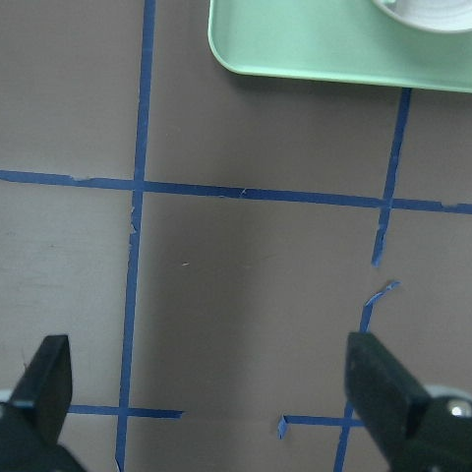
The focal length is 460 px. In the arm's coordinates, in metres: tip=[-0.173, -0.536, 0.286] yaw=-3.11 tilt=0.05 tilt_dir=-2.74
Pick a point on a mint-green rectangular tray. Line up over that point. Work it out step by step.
Mint-green rectangular tray: pixel (320, 39)
Going straight down, the gripper lands at: (178, 219)
Gap right in the image ≈ 0.129 m
Gap up in the image ≈ 0.161 m
Image right, in the arm's axes = (cos(yaw), sin(yaw)) = (cos(-3.11), sin(-3.11)) = (-1.000, -0.032)
Image up, in the arm's axes = (-sin(yaw), cos(yaw)) = (0.032, -1.000)
Move = gap right · image right + gap up · image up = 0.129 · (-1.000, -0.032) + 0.161 · (0.032, -1.000) = (-0.124, -0.165) m
New position = tip + move = (-0.173, -0.536) + (-0.124, -0.165) = (-0.297, -0.701) m
Length of the move = √((-0.124)² + (-0.165)²) = 0.206 m
Lined up already (within 0.02 m)? 0.206 ≥ 0.02, so no
